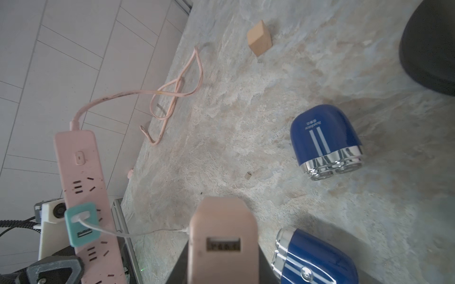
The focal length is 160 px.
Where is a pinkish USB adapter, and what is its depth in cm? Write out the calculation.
Pixel: (223, 236)
Endpoints: (188, 240), (257, 240)
Apparent size = 257 - 188 = 69 px
Actual size ~ 2.9 cm
Distance from the camera = focal length * actual size / apparent size = 160 * 2.9 / 69 = 6.7 cm
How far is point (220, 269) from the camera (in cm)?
6.3
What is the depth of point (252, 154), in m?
0.249
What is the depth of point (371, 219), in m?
0.147
